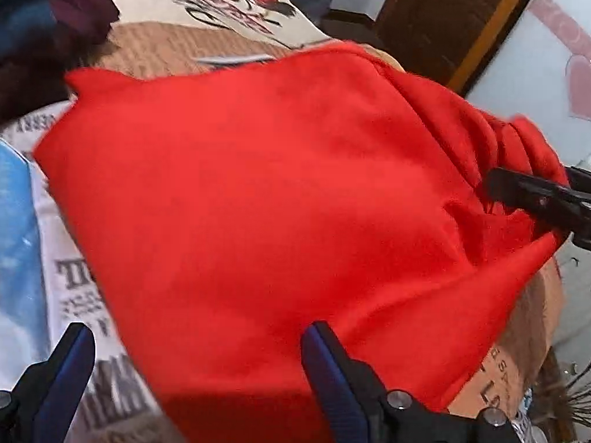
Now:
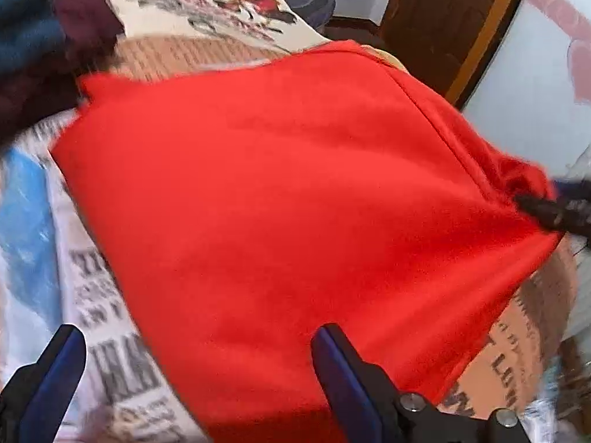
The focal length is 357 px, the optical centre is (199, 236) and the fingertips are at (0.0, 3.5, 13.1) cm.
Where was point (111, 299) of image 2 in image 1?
[98, 314]
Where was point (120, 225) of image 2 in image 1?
[108, 234]
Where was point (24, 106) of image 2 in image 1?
[10, 96]
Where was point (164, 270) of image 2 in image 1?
[154, 282]
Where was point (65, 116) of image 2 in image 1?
[54, 110]
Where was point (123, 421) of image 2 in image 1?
out of view
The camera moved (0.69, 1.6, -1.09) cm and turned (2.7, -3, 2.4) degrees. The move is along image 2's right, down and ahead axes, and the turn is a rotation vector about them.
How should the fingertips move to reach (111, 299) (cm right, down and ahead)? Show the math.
Match in image 1: (98, 314)
Lens distortion: small
Corrected for the turn = (98, 314) rotated by (-2.7, 3, -2.4) degrees = (121, 334)
Shift in y = 334 - 299 = 35 px
Pixels from centre = 334 - 236 = 98 px
Depth = (focal length · move down - pixels from centre · move ahead) / shift = (357 · 1.6 - 98 · (-1.09)) / 35 = (571.2 - (-106.82)) / 35 = 678.02 / 35 = 19.4 cm
Right of the camera = (x - centre x) · depth / focal length = (111 - 199) · 19.4 / 357 = -4.8 cm
Down from the camera = (y - centre y) · depth / focal length = (299 - 236) · 19.4 / 357 = 3.4 cm
Offset = (right, down, depth) - fingertips = (-4.8, 3.4, 19.4) - (0.0, 3.5, 13.1) = (-4.8, -0.1, 6.3) cm
Would closing now pinch that exact spot? no
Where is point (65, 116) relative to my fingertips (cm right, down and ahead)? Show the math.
Match in image 1: (54, 110)
Lens distortion: too large to triangulate
Estimated depth ≈ 27.9 cm
Right of the camera ≈ -11.4 cm
Down from the camera ≈ -10.3 cm
Offset = (right, down, depth) - fingertips = (-11.4, -10.3, 27.9) - (0.0, 3.5, 13.1) = (-11.4, -13.8, 14.8) cm
Would closing now pinch that exact spot? no
